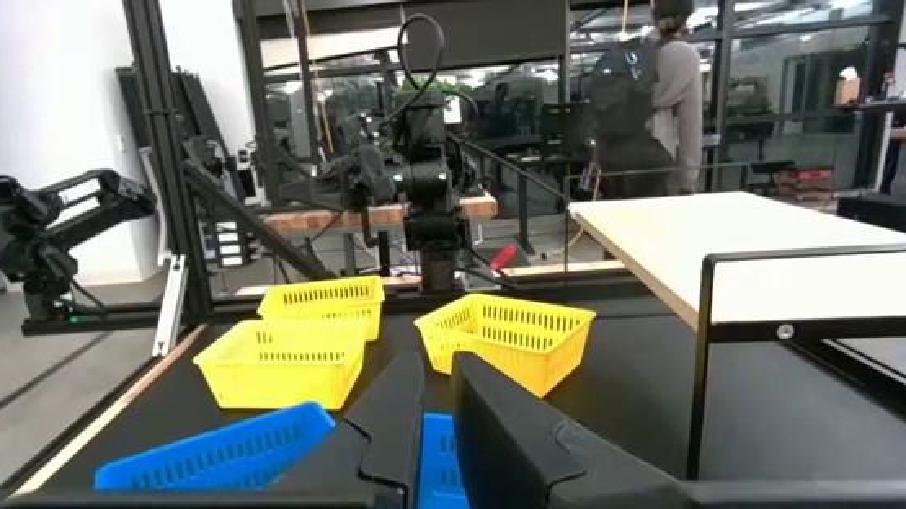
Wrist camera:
<question>How far is the blue basket located at (234, 457) displaced sideways from the gripper fingers?</question>
<answer>127 mm to the left.</answer>
<question>How far must the end effector move forward until its tips are level with the blue basket located at (234, 457)?</question>
<answer>About 210 mm.</answer>
